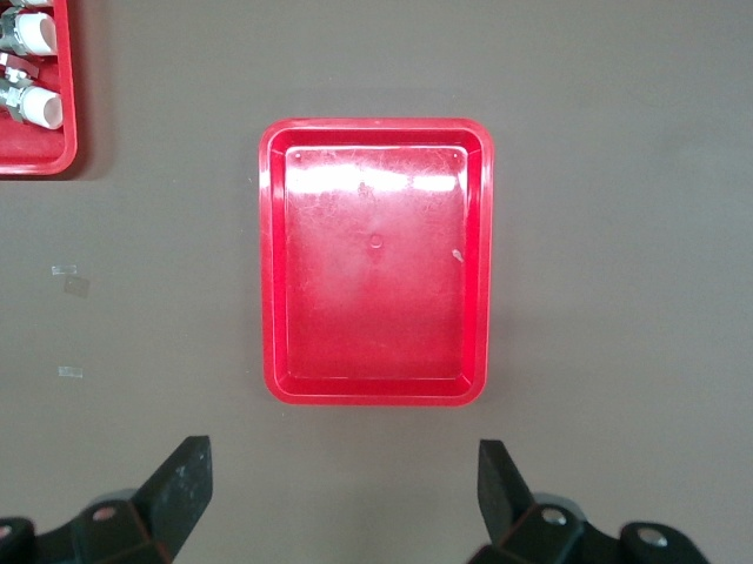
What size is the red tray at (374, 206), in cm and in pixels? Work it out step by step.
Real size ≈ 32.8 cm
Edge pixels: (375, 120), (375, 403)
Size in the image = 403 − 120 = 283 px
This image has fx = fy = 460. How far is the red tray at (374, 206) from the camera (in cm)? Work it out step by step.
Depth = focal length × real size / size in the image = 460 × 32.8 / 283 = 53.3 cm
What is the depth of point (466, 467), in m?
0.582
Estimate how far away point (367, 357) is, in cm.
56.7
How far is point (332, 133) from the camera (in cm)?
51.7
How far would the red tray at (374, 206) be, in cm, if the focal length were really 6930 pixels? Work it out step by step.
Depth = focal length × real size / size in the image = 6930 × 32.8 / 283 = 803.2 cm
